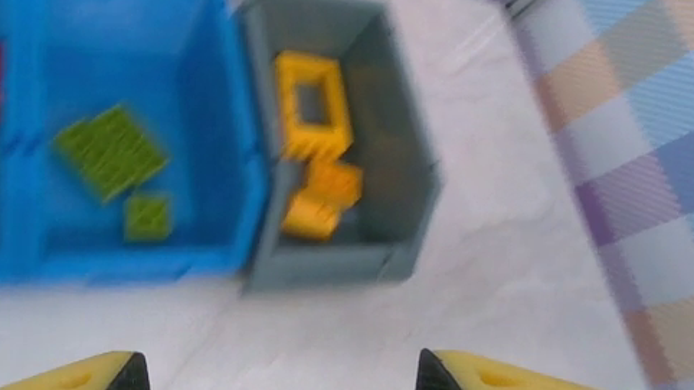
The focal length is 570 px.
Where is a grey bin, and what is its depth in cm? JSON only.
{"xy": [323, 17], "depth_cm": 52.6}
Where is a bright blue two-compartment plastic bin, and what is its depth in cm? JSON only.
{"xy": [100, 29], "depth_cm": 49.1}
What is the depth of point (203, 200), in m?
0.469
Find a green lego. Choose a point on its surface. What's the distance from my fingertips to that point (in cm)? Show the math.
Where the fingertips would meet: pixel (283, 381), depth ≈ 9.3 cm
Green lego: pixel (147, 212), depth ≈ 43.9 cm
Ahead = object depth − fingertip depth = 43.9 − 9.3 = 34.6 cm
Right of the fingertips ≈ -10.2 cm
Down from the fingertips ≈ 0.0 cm
Total distance = √(ahead² + right² + down²) = √(34.6² + (-10.2)² + 0.0²) = 36.1 cm
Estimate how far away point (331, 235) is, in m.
0.525
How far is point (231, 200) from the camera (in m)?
0.422
